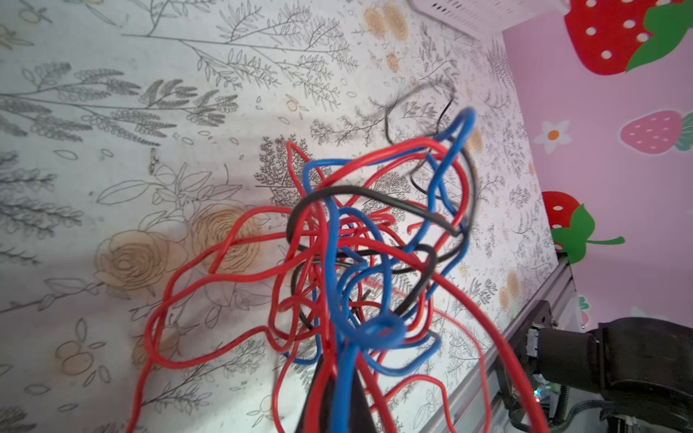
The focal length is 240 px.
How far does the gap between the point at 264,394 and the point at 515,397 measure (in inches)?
11.87

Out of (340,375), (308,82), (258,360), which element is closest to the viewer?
(340,375)

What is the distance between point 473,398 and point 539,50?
630 millimetres

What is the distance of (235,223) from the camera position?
0.462 ft

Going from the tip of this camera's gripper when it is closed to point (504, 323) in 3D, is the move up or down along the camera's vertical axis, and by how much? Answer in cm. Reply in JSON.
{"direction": "down", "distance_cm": 6.7}

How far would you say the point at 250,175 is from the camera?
0.493ft

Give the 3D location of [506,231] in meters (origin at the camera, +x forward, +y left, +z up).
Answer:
(0.363, -0.256, -0.006)

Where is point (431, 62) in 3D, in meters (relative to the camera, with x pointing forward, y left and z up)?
(0.304, -0.120, 0.193)

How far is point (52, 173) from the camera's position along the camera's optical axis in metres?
0.102

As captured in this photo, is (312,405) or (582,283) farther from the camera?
(582,283)

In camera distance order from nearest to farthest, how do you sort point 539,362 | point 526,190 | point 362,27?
point 362,27 → point 539,362 → point 526,190

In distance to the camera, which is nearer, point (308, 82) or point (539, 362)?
point (308, 82)

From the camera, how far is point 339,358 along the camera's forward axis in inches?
2.86

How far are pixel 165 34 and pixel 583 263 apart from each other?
29.04 inches

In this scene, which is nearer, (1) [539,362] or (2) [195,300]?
(2) [195,300]

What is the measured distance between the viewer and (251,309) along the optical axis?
0.140m

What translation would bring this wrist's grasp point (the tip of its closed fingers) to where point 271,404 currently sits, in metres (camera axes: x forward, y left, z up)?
(0.045, 0.036, -0.044)

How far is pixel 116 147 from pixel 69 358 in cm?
8.7

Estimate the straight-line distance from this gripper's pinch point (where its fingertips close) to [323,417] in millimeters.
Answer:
31

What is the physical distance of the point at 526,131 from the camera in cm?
54.0

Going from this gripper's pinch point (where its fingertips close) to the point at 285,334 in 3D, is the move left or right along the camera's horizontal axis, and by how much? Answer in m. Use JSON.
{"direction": "left", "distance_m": 0.030}

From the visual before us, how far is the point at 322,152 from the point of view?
0.185 meters

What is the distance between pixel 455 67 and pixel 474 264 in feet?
0.847

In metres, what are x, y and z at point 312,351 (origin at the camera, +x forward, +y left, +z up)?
(0.158, 0.016, -0.075)

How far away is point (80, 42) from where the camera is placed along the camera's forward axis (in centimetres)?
11.3

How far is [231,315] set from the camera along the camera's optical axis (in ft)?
0.438

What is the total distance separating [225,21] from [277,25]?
39 millimetres
